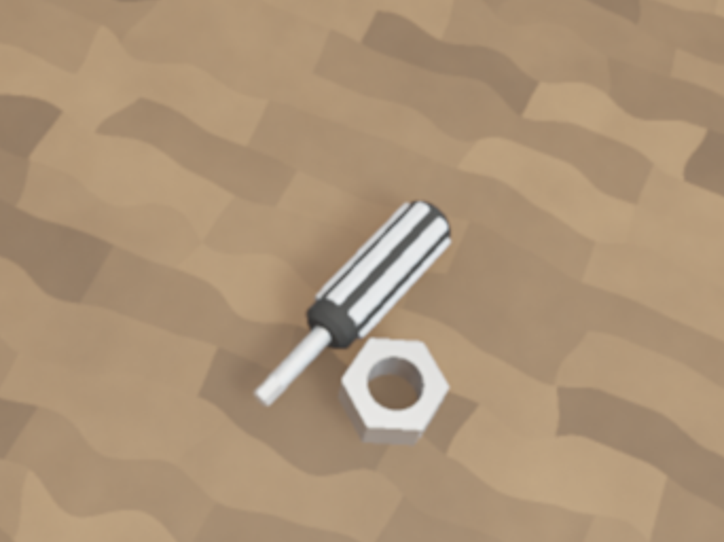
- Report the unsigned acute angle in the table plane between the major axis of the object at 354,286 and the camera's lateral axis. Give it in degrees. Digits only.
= 51
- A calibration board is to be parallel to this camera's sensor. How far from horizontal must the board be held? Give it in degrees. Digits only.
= 28
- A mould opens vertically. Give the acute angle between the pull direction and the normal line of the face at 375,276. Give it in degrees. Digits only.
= 8
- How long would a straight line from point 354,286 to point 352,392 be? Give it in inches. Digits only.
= 1.8
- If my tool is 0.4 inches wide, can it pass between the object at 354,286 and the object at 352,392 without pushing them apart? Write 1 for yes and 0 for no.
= 0
